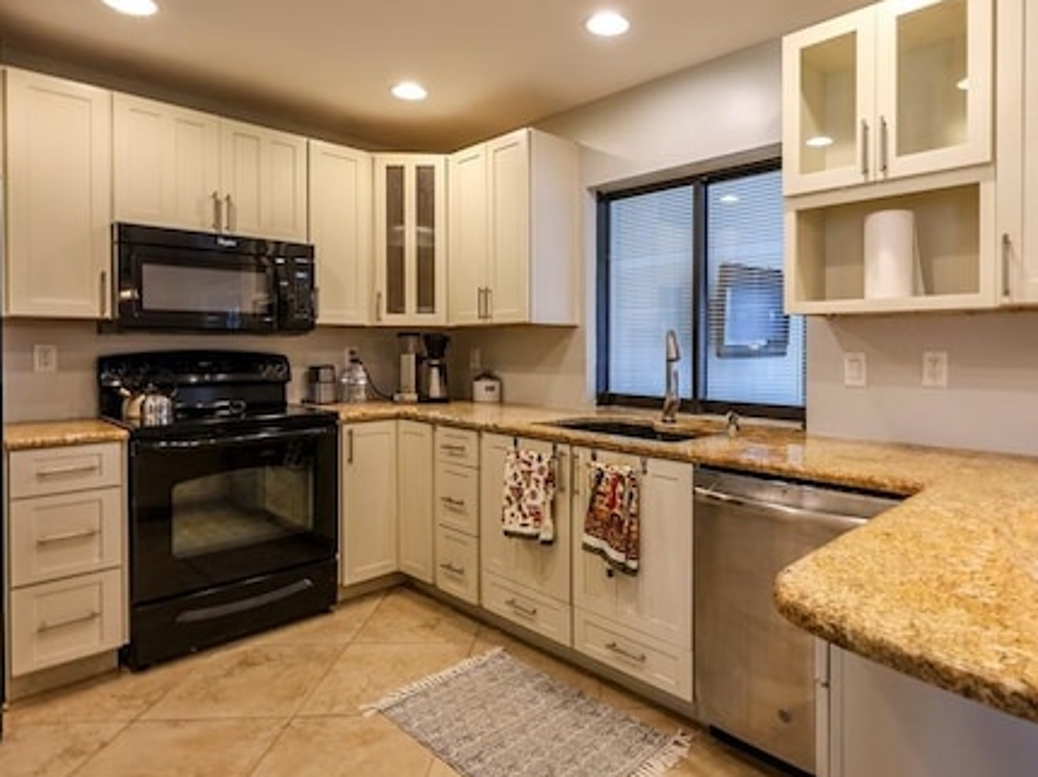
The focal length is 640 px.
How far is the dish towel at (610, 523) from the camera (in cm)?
218.4
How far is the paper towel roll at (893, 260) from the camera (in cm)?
204.5
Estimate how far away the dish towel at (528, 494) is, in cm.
246.9
